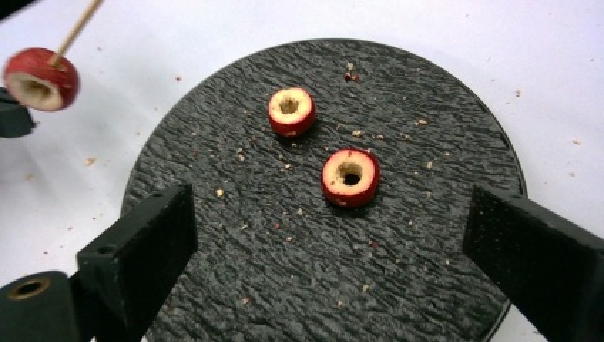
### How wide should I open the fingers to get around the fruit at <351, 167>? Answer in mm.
Approx. 28 mm.

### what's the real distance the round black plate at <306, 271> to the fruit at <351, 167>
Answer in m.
Approx. 0.056 m.

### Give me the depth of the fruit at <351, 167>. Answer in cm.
Approx. 15.7 cm.

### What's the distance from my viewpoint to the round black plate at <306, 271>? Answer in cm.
Approx. 15.3 cm.

